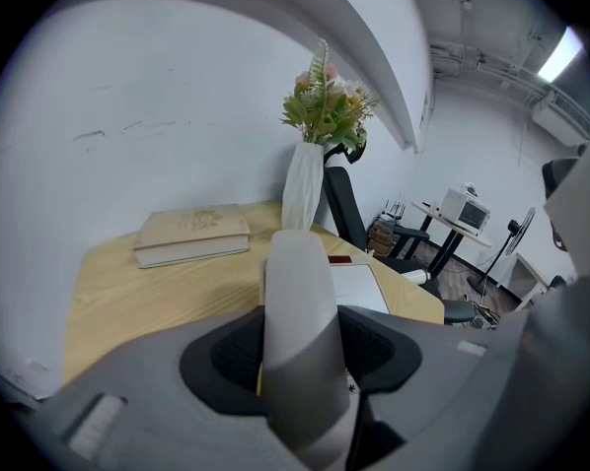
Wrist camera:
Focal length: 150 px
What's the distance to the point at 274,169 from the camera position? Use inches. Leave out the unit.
20.7
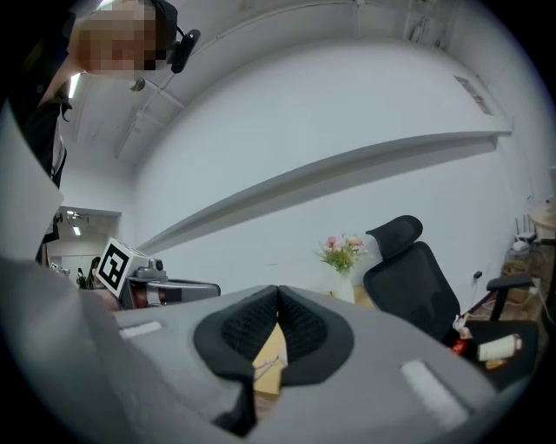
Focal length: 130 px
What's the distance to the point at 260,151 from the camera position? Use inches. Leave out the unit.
31.9
